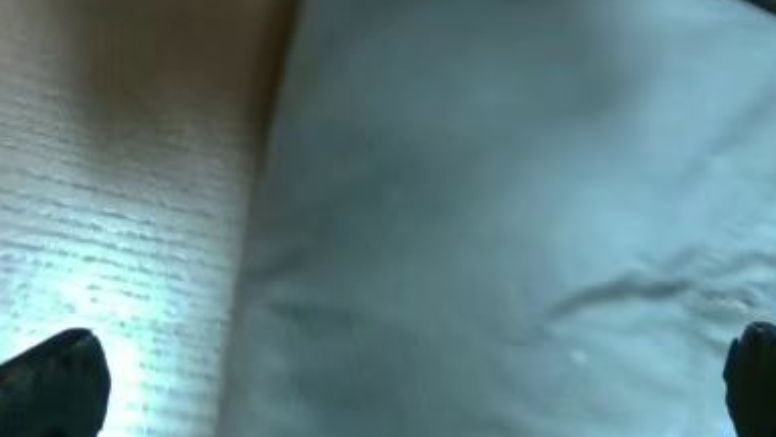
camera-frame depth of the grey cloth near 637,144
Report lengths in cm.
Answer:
Close to 23.0 centimetres.
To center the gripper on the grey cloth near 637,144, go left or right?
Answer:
Going by the photo, right.
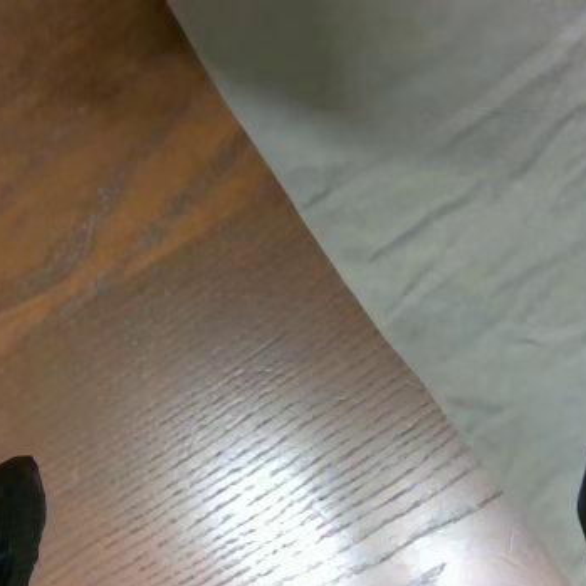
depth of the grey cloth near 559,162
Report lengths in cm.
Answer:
Close to 19.1 centimetres.
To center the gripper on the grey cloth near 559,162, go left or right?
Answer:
Going by the photo, right.
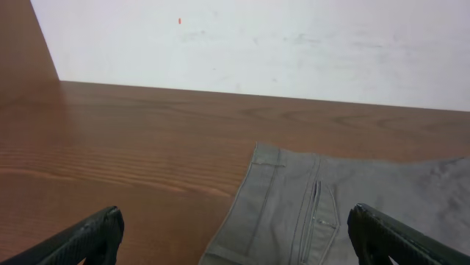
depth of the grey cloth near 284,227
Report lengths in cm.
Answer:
Close to 28.7 centimetres.
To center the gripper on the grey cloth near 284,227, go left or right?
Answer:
Going by the photo, right.
